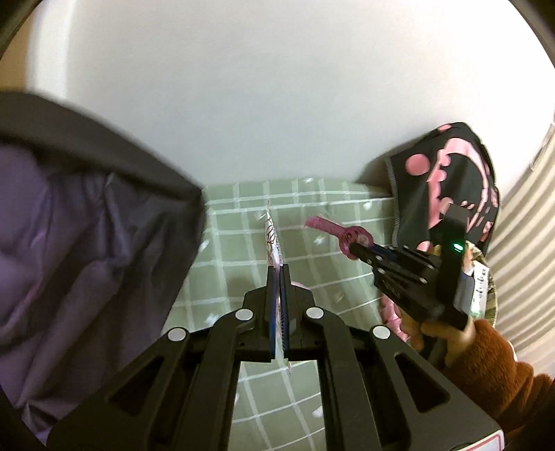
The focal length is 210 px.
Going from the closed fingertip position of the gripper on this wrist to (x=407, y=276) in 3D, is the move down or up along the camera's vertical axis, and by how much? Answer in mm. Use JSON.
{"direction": "down", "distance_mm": 22}

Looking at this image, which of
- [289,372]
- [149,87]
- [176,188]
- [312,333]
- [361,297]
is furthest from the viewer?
[361,297]

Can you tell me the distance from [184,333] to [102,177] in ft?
0.722

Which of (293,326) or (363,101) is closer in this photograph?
(293,326)

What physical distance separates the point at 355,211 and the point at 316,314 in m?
0.298

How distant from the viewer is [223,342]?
0.212 ft

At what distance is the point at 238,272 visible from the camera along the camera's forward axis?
0.902ft

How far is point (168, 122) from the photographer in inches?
8.55

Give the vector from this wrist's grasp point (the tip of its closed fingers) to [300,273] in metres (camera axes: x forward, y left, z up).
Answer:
(0.179, -0.039, -0.042)

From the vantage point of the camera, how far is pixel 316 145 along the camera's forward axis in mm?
307

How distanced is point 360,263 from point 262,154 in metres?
0.253

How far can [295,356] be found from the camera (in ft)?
0.225

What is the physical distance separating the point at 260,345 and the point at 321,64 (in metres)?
0.278

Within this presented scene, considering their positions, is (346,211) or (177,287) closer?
(177,287)

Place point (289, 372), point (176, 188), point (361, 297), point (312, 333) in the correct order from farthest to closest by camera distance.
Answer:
point (361, 297) → point (176, 188) → point (289, 372) → point (312, 333)

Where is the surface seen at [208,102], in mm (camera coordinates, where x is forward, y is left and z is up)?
(215, 78, 140)

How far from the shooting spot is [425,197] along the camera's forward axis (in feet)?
1.103

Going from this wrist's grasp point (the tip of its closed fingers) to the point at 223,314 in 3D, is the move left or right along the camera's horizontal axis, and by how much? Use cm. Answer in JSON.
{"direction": "left", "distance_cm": 6.1}

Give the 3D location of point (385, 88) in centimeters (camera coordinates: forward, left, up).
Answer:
(23.9, -16.4, 19.7)

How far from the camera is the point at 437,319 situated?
14.5 cm

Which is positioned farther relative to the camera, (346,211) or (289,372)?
(346,211)

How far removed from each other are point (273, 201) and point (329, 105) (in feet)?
0.561

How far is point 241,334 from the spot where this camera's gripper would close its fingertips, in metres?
0.058

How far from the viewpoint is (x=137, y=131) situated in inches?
8.25

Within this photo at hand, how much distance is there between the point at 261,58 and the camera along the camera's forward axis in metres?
0.185

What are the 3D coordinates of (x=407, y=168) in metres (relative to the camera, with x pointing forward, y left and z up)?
(0.319, -0.237, 0.096)

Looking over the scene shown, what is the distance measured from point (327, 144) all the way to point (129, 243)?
0.308 metres
